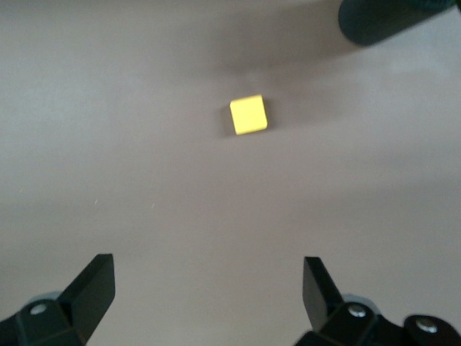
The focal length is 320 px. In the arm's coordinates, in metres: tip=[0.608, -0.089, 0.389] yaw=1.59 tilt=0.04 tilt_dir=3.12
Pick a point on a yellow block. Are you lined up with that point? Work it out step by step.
Yellow block: pixel (248, 112)
Where the gripper would land: (224, 165)
Gap right in the image: about 0.040 m
Gap up in the image: about 0.087 m
Image right, in the arm's axes = (cos(yaw), sin(yaw)) = (cos(1.59), sin(1.59)) = (-0.019, 1.000)
Image up, in the arm's axes = (-sin(yaw), cos(yaw)) = (-1.000, -0.019)
Move = gap right * image right + gap up * image up = 0.040 * (-0.019, 1.000) + 0.087 * (-1.000, -0.019) = (-0.088, 0.038) m
Target = tip + move = (0.608, -0.089) + (-0.088, 0.038) = (0.520, -0.051) m
Distance to move = sqrt((-0.088)^2 + 0.038^2) = 0.096 m
Lined up (within 0.02 m)? 0.096 >= 0.02, so no
